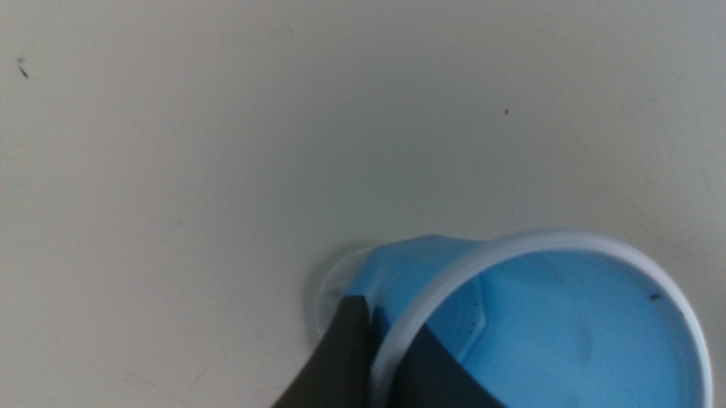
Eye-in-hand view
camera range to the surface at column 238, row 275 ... 32.2 cm
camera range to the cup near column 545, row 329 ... 16.1 cm
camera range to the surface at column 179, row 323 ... 31.8 cm
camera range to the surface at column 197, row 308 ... 32.0 cm
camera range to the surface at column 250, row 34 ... 33.7 cm
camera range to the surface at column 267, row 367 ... 32.1 cm
